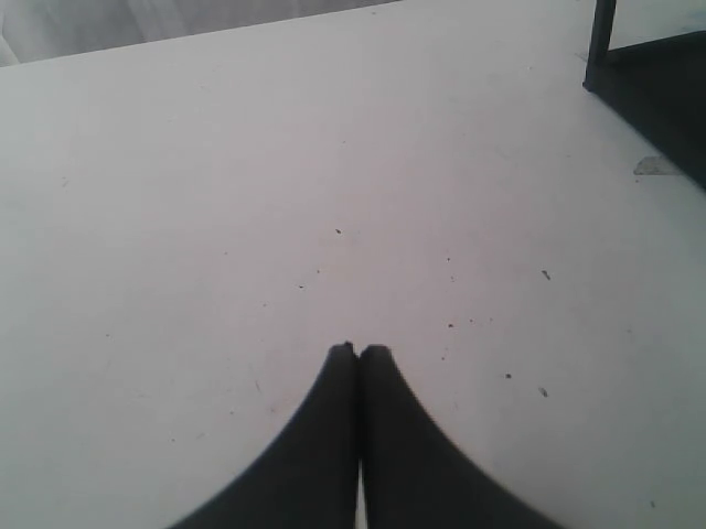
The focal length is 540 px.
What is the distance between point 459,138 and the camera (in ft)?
1.515

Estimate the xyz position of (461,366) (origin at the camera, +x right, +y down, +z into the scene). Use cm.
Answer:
(5.8, 6.6, 28.3)

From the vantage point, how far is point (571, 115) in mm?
461

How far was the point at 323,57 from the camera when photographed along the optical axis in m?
0.621

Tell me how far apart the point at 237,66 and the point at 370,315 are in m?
0.424

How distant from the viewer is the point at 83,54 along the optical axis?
0.733 metres

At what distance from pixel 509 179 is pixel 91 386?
0.311 m

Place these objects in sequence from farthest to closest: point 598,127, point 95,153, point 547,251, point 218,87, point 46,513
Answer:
1. point 218,87
2. point 95,153
3. point 598,127
4. point 547,251
5. point 46,513

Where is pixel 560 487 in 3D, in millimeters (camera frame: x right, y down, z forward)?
(88, 104, 231)

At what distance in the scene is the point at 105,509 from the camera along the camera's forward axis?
0.823 ft

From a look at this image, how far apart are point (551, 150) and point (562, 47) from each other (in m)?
0.188

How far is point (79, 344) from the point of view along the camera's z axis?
33.8 cm

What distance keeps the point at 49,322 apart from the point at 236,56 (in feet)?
1.349

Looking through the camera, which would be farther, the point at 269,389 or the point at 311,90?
the point at 311,90

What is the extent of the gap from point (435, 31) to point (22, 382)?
53.6 cm

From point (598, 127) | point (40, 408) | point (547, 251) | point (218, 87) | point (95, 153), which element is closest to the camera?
point (40, 408)

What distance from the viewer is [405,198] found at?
40.7 centimetres

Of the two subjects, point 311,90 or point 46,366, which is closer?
point 46,366

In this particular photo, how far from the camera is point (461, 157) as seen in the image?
1.444ft

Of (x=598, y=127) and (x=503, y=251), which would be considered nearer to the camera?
(x=503, y=251)

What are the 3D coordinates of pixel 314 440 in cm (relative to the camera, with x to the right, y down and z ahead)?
(-0.5, 2.9, 7.9)

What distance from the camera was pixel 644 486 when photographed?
22.8 cm

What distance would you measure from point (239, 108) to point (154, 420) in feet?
1.173
